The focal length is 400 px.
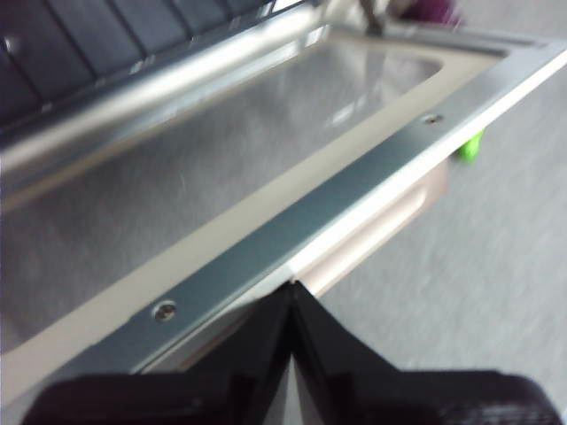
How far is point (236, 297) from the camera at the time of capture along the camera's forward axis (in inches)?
4.61

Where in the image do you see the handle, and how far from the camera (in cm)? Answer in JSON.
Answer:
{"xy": [380, 235], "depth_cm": 17.4}

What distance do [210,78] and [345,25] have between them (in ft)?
0.355

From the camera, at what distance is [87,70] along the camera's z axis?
0.802 feet

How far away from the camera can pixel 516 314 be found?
35.0cm

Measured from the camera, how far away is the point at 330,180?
147 mm

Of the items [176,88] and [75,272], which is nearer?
[75,272]

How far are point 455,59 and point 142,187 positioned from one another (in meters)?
0.195

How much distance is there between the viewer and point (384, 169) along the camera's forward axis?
143mm

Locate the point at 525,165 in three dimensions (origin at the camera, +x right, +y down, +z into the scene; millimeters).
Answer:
(219, -45, 376)

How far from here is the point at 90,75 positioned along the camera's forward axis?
24.6 cm

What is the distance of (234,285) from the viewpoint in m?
0.120

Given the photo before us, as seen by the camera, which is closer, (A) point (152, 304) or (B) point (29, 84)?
(A) point (152, 304)

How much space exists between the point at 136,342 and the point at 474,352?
0.991 feet

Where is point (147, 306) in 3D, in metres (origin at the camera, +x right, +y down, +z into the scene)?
(-0.044, 0.029, 0.124)

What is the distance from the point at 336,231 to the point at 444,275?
0.237 metres

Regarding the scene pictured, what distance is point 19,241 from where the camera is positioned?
0.235m

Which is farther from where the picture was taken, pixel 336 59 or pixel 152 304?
pixel 336 59
